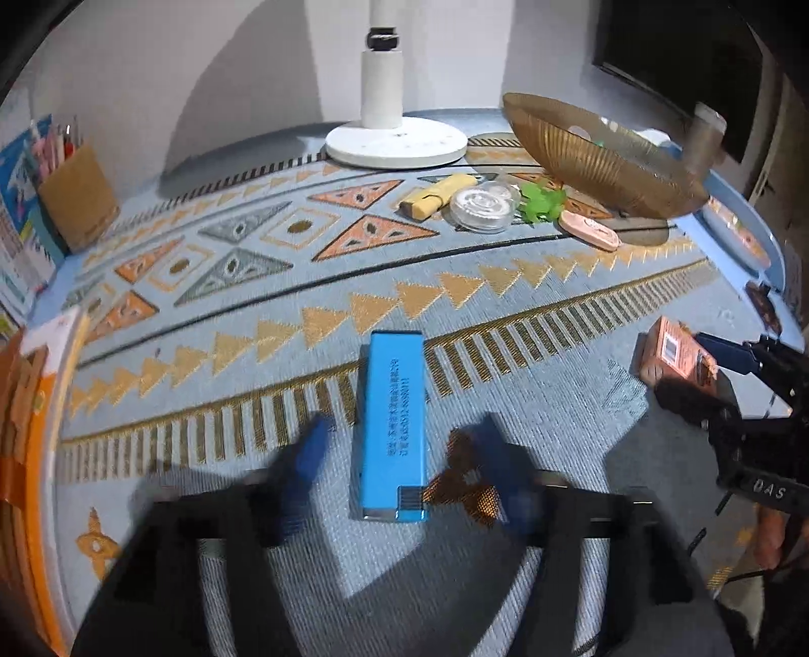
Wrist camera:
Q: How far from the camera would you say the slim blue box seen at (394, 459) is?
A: Roughly 11 centimetres from the viewpoint.
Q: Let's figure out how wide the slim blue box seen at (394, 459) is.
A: Something like 2 centimetres.
